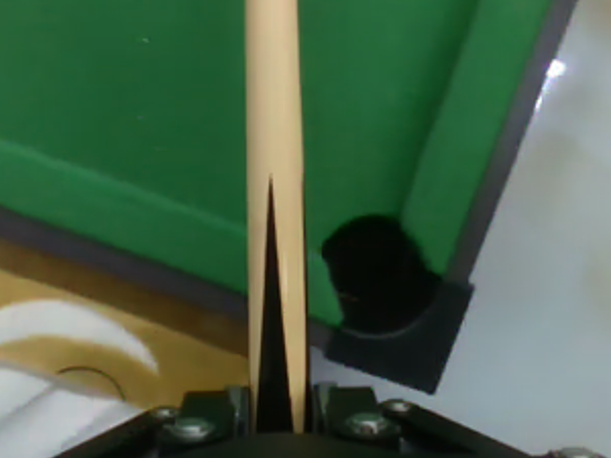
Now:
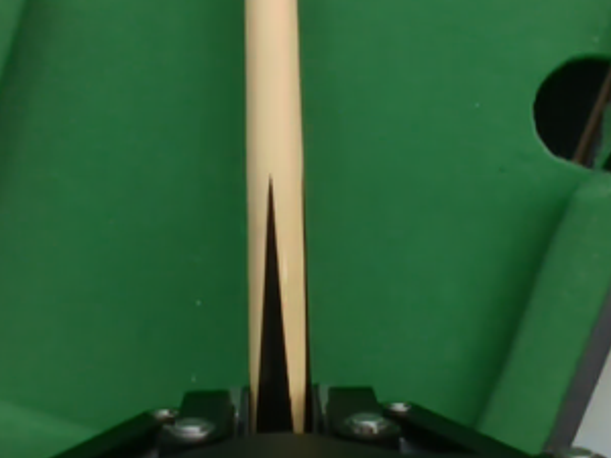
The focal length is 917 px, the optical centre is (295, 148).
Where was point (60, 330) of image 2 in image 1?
[9, 61]
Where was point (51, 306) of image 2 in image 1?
[1, 36]
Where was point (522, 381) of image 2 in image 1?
[459, 113]
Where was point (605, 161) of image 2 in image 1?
out of view
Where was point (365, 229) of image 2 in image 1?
out of view
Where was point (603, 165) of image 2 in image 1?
out of view
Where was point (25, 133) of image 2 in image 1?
out of view
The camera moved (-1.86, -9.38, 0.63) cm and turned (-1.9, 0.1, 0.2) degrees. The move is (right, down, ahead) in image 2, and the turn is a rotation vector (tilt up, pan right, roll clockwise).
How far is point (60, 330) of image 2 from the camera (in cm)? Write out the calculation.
Match in image 1: (9, 61)
Lens distortion: small
With the camera's turn undone = (9, 61) rotated by (1.9, -0.1, -0.2) degrees = (6, 31)
Shift in y = 31 - 330 = -299 px
Pixels from centre = 31 - 148 = -117 px
Depth = (focal length * move down - pixels from centre * move ahead) / shift = (917 * (-9.38) - (-117) * 0.63) / (-299) = (-8601.46 - (-73.71)) / (-299) = -8527.75 / (-299) = 28.5 cm
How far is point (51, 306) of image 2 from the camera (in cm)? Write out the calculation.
Match in image 1: (1, 36)
Lens distortion: small
With the camera's turn undone = (1, 36) rotated by (1.9, -0.1, -0.2) degrees = (-3, 6)
Shift in y = 6 - 306 = -300 px
Pixels from centre = 6 - 148 = -142 px
Depth = (focal length * move down - pixels from centre * move ahead) / shift = (917 * (-9.38) - (-142) * 0.63) / (-300) = (-8601.46 - (-89.46)) / (-300) = -8512 / (-300) = 28.4 cm
